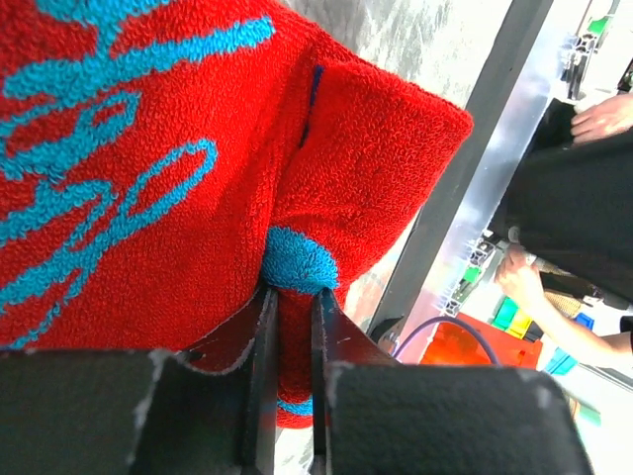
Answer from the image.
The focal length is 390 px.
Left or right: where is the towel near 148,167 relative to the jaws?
It's left for the towel near 148,167.

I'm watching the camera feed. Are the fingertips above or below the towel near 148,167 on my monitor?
In the shot, the fingertips are below the towel near 148,167.

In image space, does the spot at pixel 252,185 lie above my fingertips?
Yes.

